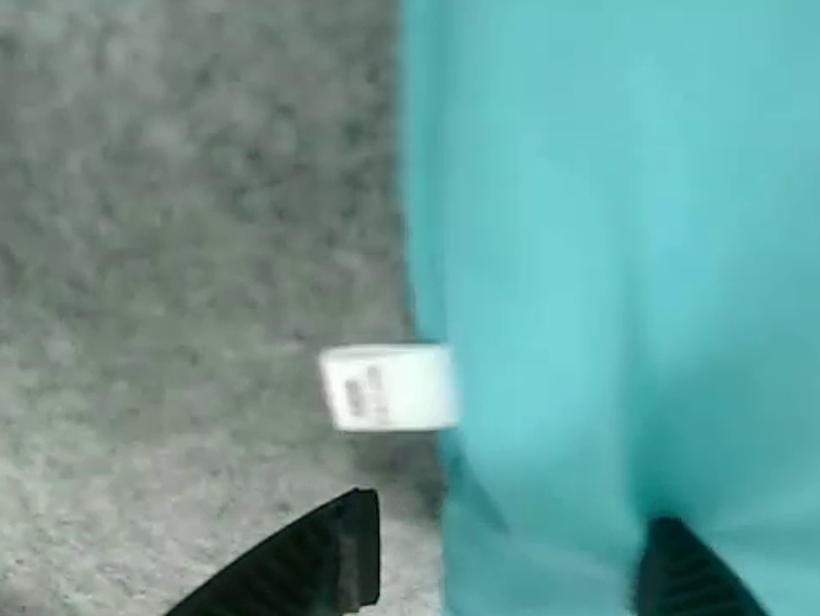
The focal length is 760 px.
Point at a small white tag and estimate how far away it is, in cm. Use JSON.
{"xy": [388, 389], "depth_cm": 9.9}
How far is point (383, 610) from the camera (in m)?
0.144
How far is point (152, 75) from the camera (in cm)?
7.3
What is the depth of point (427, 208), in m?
0.078
